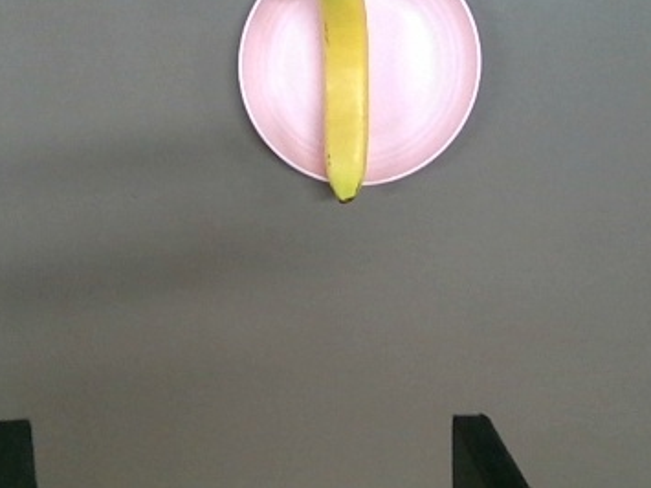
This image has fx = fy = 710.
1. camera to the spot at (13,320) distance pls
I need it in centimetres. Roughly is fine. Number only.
64
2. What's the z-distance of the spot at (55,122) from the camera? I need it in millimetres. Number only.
591
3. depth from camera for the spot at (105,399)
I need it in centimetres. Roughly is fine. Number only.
67
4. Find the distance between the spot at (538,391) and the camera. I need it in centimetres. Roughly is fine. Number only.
67
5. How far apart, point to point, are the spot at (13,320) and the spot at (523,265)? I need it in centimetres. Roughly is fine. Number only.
46
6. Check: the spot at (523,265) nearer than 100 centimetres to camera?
yes
